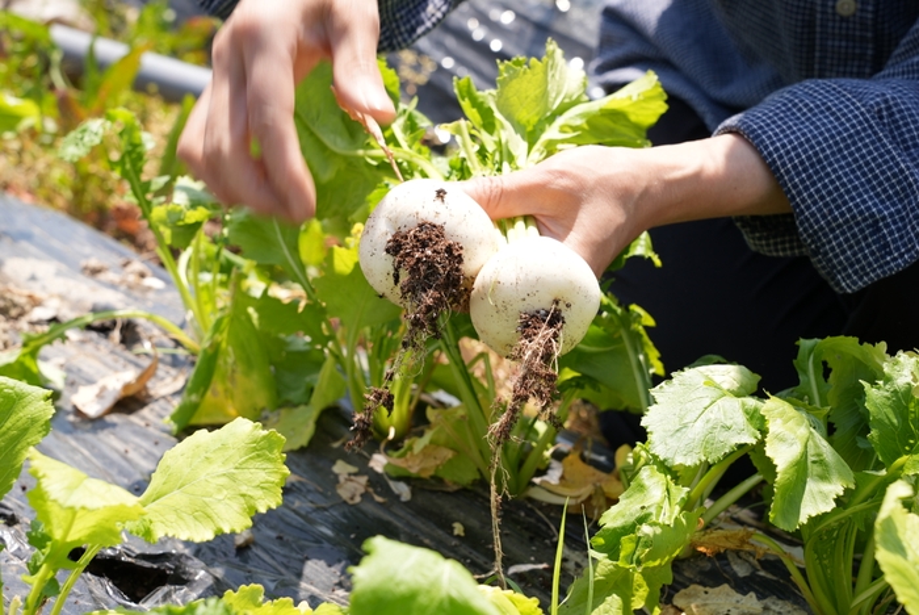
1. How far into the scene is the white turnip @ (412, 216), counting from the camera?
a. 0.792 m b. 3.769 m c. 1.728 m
a
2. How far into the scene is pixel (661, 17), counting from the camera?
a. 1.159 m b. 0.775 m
a
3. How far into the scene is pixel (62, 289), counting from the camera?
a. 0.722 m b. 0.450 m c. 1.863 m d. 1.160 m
d
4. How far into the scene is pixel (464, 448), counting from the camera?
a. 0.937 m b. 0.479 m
a
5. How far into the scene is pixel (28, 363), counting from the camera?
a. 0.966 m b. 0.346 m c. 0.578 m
a
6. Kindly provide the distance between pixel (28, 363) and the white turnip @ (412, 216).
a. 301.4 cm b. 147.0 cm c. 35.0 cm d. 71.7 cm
c
